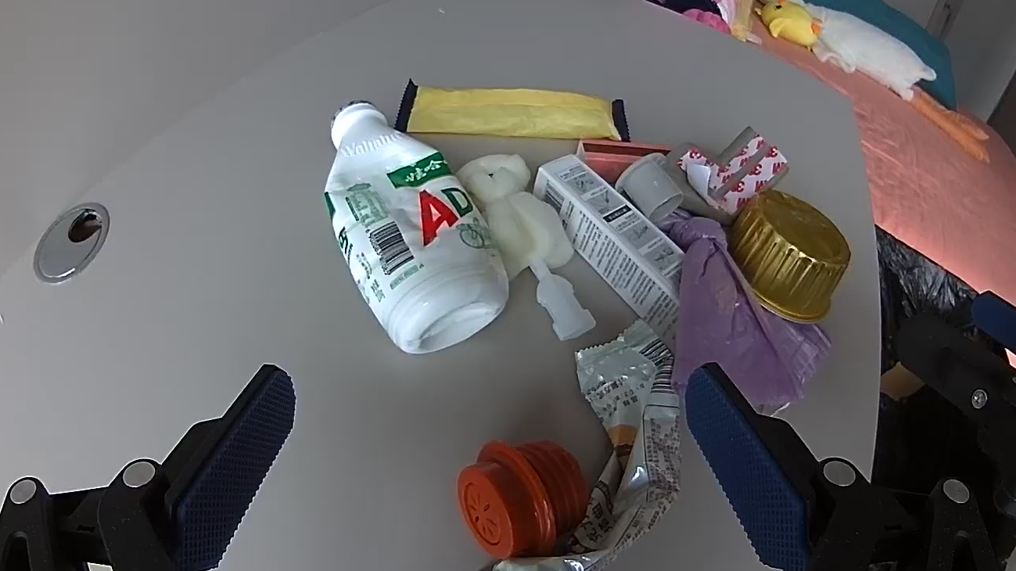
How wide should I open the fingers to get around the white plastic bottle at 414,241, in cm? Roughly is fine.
In reality, the white plastic bottle at 414,241 is 6 centimetres wide.
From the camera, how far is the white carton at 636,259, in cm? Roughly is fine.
Looking through the camera, the white carton at 636,259 is about 22 centimetres away.
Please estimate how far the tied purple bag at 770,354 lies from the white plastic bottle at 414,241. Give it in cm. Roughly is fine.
Going straight from the tied purple bag at 770,354 to the white plastic bottle at 414,241 covers 16 centimetres.
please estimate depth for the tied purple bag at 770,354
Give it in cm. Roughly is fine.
From the viewpoint of this photo, the tied purple bag at 770,354 is 18 centimetres away.
